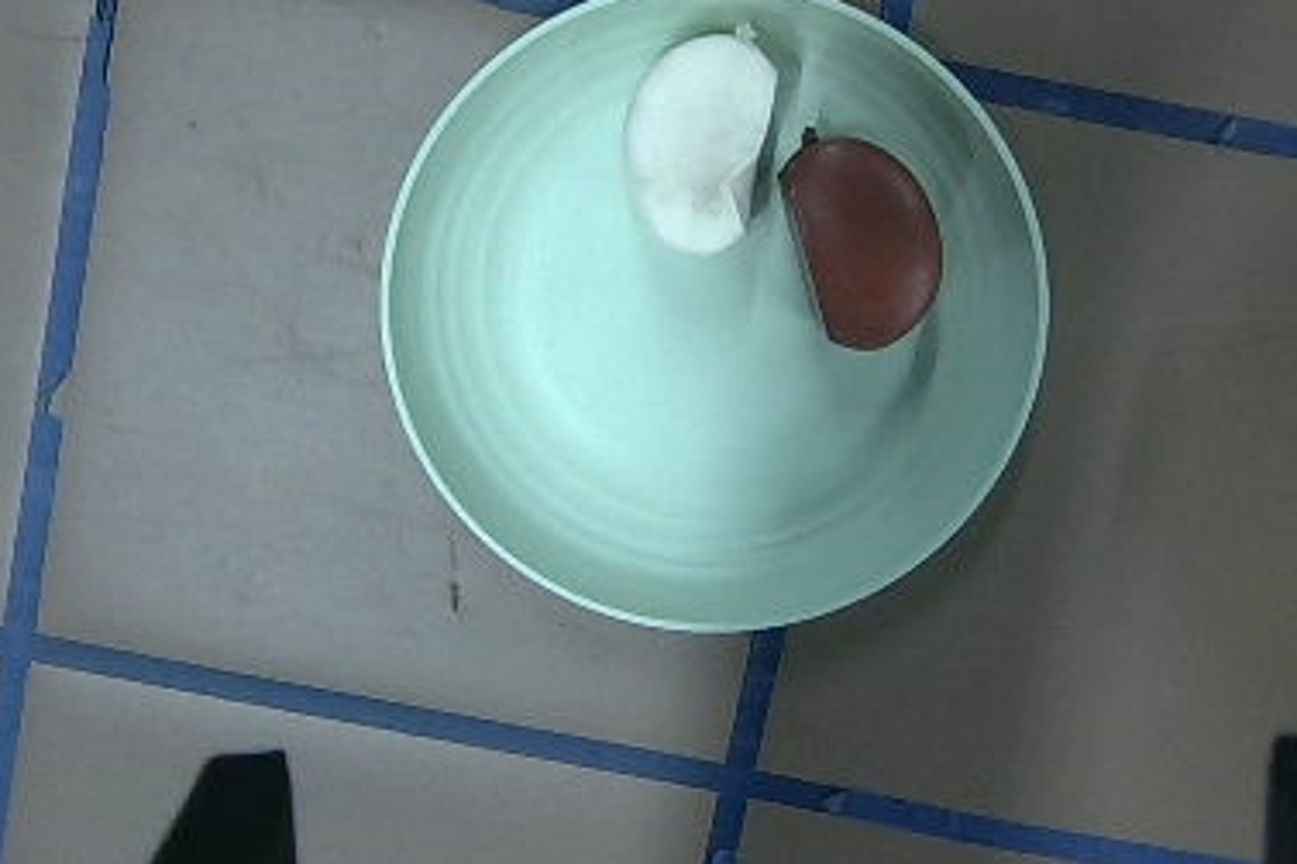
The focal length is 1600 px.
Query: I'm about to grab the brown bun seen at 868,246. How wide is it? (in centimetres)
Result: 4.0 centimetres
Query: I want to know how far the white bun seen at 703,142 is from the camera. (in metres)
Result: 0.458 metres
